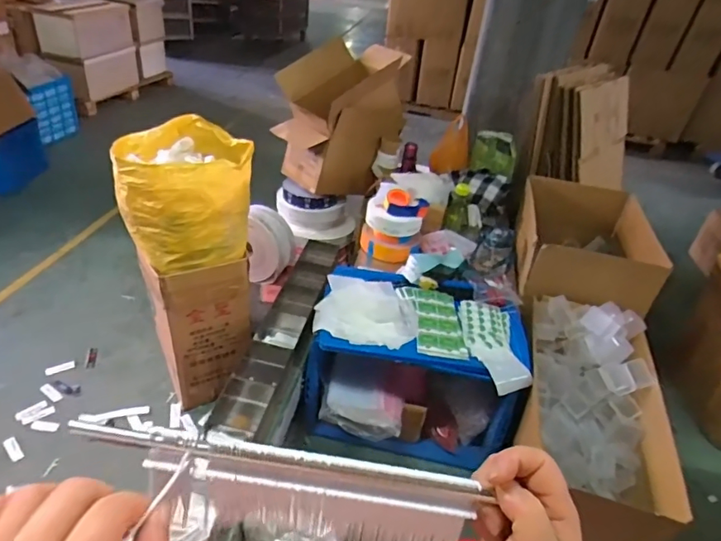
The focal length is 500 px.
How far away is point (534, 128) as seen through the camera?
7.098 feet

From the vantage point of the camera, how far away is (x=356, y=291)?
62.02 inches

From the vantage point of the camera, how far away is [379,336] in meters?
1.500

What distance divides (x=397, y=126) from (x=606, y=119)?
1.062 m

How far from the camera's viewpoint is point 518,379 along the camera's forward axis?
4.363 feet

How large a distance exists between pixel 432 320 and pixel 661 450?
0.681 metres

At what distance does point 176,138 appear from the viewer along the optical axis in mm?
1574

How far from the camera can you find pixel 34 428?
1559 millimetres

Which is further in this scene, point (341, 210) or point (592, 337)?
point (341, 210)

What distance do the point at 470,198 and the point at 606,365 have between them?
838mm

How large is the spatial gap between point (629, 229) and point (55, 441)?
2.194 m

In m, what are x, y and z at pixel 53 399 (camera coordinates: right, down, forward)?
(-1.017, 0.426, 1.652)

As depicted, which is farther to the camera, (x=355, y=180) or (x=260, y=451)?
(x=355, y=180)

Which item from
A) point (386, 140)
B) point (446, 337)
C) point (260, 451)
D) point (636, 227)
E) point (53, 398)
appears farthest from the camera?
point (386, 140)

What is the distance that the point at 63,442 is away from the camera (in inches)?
61.61

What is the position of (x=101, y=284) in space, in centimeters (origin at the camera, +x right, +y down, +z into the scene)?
(-112.6, 5.9, 216.8)

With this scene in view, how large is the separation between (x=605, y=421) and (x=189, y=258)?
1.302 m

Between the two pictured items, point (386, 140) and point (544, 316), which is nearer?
point (544, 316)

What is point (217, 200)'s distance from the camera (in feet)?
4.339

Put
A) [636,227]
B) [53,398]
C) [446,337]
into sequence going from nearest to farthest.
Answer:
[446,337] → [53,398] → [636,227]

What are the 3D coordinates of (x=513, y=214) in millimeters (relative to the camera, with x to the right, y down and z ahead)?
(708, -259, 2315)

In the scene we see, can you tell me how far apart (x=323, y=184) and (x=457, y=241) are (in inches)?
26.44

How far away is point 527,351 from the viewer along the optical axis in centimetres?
146.2
